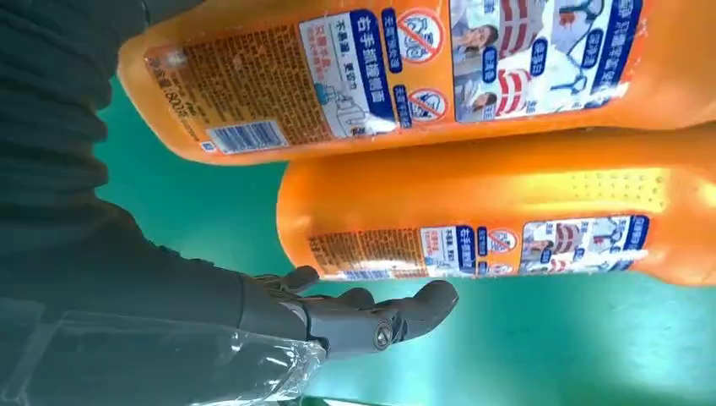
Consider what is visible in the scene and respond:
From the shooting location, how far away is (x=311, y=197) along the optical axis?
0.19 m

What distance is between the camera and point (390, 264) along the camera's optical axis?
200 mm

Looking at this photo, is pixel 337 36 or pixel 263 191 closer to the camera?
pixel 337 36

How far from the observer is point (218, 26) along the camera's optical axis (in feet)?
0.40

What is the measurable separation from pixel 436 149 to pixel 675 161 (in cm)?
9.6

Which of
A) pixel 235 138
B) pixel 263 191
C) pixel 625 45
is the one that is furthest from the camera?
pixel 263 191

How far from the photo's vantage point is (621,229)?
0.16 meters

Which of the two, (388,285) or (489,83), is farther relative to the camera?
(388,285)

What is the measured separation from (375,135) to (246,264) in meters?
0.26

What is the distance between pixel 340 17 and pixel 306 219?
10.5cm

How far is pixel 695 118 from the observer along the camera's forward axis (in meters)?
0.12

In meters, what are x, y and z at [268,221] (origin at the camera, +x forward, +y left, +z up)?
(0.302, 0.074, -0.013)

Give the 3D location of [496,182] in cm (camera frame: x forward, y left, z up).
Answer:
(16.4, -6.2, 1.0)

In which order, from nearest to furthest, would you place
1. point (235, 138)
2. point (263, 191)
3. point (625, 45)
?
1. point (625, 45)
2. point (235, 138)
3. point (263, 191)

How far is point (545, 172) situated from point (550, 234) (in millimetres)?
30

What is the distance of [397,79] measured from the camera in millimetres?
123

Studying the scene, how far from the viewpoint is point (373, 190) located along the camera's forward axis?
7.06 inches

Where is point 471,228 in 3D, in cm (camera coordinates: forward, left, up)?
(17.4, -5.4, -1.1)

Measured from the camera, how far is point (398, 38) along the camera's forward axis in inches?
4.51

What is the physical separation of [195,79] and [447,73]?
0.298 feet

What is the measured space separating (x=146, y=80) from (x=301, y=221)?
94 mm

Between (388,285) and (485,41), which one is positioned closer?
(485,41)

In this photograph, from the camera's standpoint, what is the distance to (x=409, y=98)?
128mm
